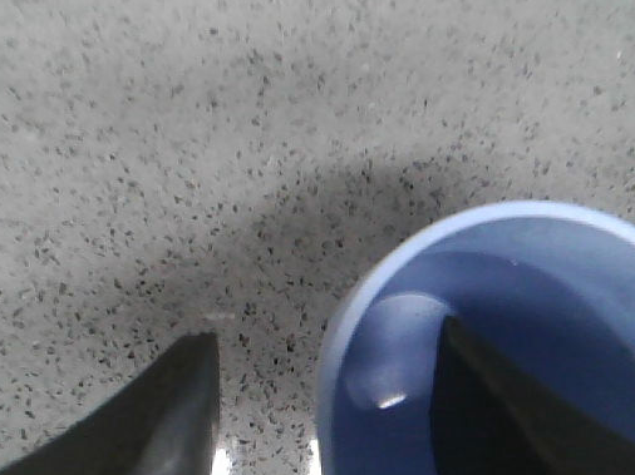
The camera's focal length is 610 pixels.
| the spot at pixel (281, 430) range from camera (inches) | 8 |
| the spot at pixel (153, 305) range from camera (inches) | 8 |
| the spot at pixel (463, 410) range from camera (inches) | 4 |
| the spot at pixel (387, 234) range from camera (inches) | 8 |
